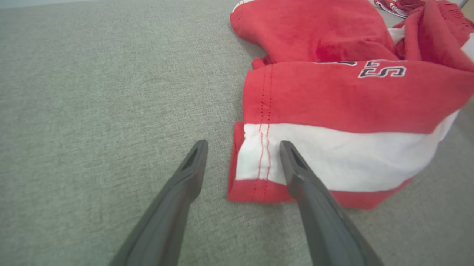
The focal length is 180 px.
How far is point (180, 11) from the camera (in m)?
0.223
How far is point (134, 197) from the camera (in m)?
0.096
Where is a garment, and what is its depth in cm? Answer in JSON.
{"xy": [363, 112], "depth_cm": 10.4}
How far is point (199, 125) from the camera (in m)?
0.124
